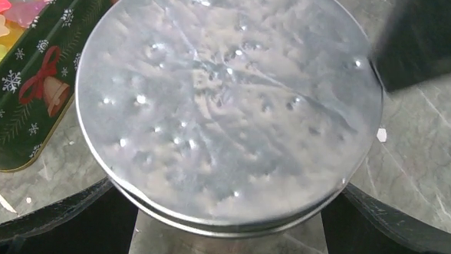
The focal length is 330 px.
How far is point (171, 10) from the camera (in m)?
0.099
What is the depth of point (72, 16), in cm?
17.7
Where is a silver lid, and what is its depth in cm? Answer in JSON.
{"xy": [228, 89], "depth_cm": 8.8}
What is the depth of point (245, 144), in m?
0.082
